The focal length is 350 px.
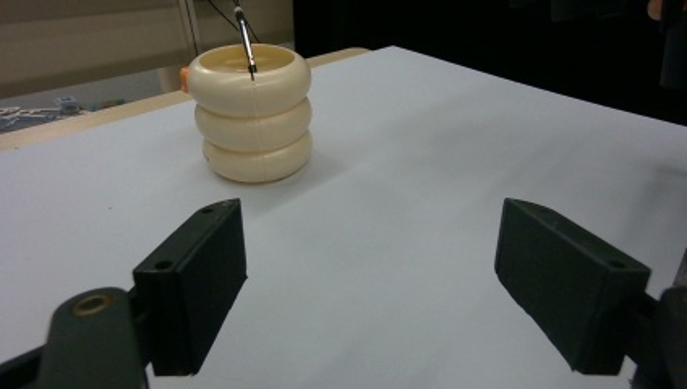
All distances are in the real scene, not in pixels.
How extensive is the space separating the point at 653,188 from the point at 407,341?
30.9cm

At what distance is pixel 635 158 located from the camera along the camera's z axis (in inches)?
15.13

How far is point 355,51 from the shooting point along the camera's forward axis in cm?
69.4

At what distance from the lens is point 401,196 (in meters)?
0.314

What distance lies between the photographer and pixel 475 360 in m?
0.198

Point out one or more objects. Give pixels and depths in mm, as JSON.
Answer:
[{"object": "holder", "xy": [253, 122], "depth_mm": 281}]

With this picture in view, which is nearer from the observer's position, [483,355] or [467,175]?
[483,355]

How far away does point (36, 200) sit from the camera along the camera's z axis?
0.960ft

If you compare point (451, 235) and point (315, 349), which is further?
point (451, 235)

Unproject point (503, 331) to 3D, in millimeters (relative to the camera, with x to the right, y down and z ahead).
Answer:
(97, 83, 213)

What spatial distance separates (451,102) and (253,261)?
36.1cm

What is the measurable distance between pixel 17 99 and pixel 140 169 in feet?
7.430

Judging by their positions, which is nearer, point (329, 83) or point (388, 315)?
point (388, 315)

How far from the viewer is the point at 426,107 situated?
0.468m

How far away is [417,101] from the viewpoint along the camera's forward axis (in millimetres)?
483

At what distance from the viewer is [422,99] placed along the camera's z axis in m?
0.490

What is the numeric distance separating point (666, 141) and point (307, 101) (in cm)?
43.0

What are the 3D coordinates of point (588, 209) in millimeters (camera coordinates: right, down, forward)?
(217, 13, 309)
